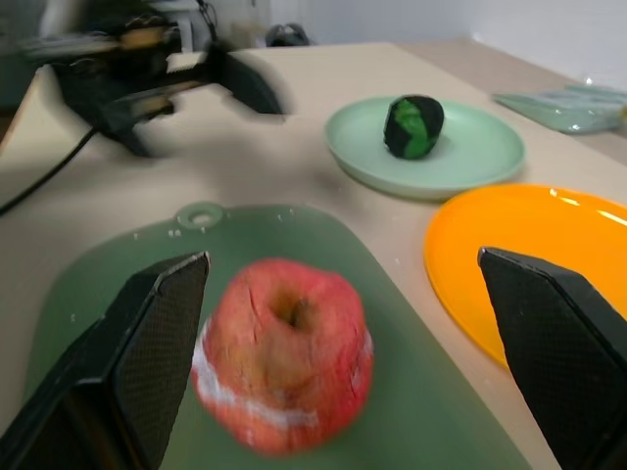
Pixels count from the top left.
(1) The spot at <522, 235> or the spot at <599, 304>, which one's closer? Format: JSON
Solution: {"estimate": "spot at <599, 304>"}
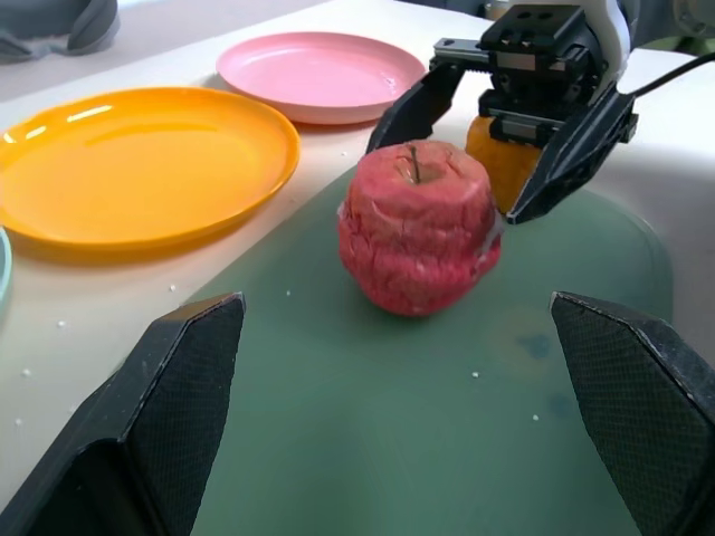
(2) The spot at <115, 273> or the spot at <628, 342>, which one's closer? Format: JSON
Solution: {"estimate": "spot at <628, 342>"}
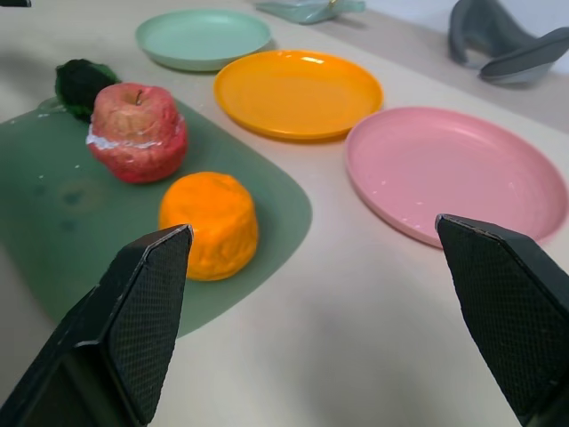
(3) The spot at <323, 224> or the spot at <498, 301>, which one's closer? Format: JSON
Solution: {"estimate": "spot at <498, 301>"}
